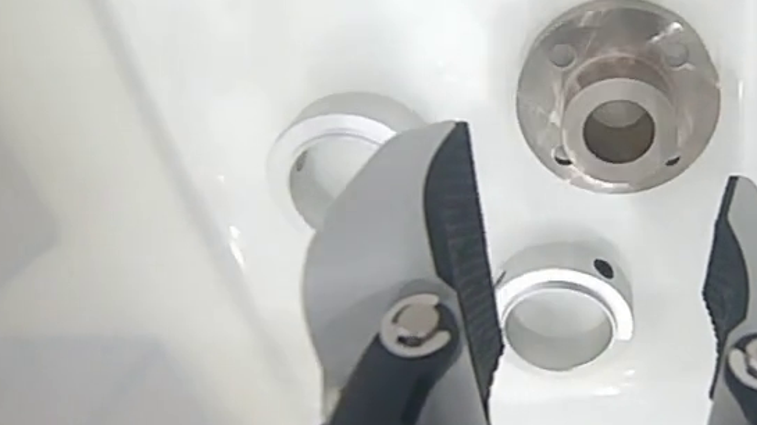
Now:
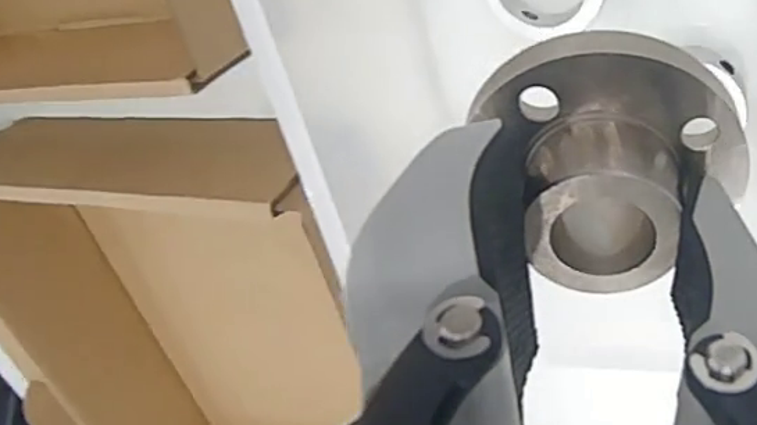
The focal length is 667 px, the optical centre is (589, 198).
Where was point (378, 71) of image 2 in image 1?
[169, 288]
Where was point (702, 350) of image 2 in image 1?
on the gripper
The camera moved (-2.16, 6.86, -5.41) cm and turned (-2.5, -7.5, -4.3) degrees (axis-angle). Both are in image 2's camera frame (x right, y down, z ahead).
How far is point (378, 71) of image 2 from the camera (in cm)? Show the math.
Match in image 1: (169, 288)
Lens distortion: too large to triangulate
Depth ~ 30.0 cm
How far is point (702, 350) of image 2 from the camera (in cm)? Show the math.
Match in image 1: it moves with the camera, so can't triangulate
Depth ~ 9.0 cm
